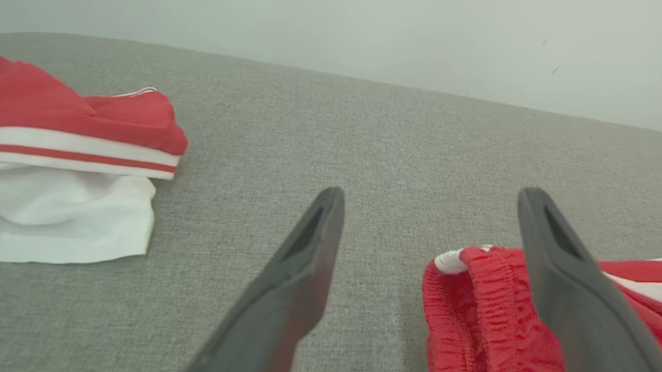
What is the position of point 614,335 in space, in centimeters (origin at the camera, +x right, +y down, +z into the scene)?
(4.2, 2.3, 5.9)

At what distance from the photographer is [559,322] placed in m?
0.074

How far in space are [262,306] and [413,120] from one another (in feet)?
0.986

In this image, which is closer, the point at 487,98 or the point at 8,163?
the point at 8,163

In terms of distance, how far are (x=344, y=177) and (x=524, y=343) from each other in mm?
151

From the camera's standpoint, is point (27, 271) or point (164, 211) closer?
point (27, 271)

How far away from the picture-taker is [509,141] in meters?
0.350

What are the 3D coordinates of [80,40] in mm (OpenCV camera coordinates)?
(-219, -130, 426)

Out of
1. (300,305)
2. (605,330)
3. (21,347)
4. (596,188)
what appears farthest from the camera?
(596,188)

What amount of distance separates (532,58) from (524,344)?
50.3cm

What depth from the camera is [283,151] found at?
0.983 feet

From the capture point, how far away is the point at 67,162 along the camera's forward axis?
221 millimetres

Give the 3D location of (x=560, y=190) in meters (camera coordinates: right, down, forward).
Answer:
(0.168, 0.004, 0.300)

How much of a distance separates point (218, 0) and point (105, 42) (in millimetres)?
164

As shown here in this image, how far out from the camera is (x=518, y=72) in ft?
1.881

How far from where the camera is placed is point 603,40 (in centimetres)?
53.8

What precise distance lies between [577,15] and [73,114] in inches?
22.28

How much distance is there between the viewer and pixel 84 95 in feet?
1.100

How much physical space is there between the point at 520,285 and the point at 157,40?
54.6 cm

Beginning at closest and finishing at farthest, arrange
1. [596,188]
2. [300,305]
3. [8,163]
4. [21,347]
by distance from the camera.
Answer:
[300,305]
[21,347]
[8,163]
[596,188]

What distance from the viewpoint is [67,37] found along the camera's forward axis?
1.431ft

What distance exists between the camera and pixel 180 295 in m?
0.213
